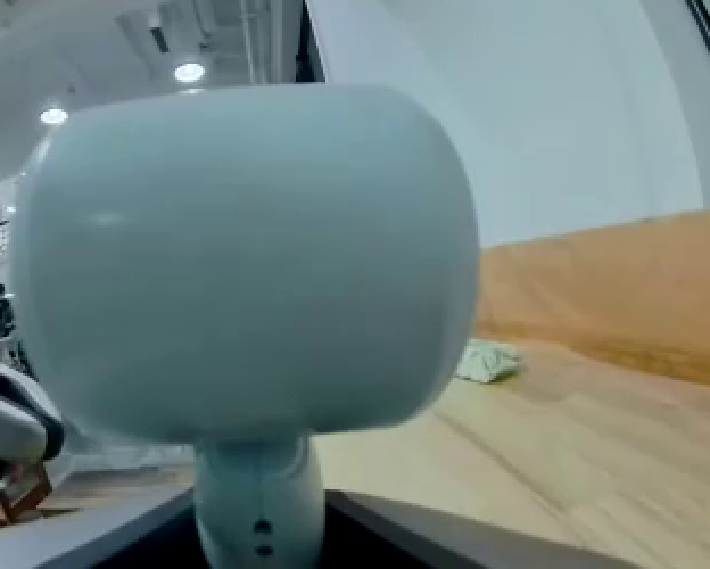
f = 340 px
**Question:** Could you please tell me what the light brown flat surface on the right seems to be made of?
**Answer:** It seems to be made of wood or a wood-look material.

**Question:** How far back from the lens is the spot at pixel x=331, y=415? Measure in cm.
**Answer:** 6.1 cm.

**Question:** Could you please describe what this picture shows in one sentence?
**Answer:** A large, smooth, pale blue-grey rounded object on a narrow neck fills much of the view, with a wood-look surface, a small pale green packet and a room with ceiling lights behind it.

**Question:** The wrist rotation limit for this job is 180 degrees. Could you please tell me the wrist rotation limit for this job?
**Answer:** 180 degrees

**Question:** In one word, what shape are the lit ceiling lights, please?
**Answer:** Round

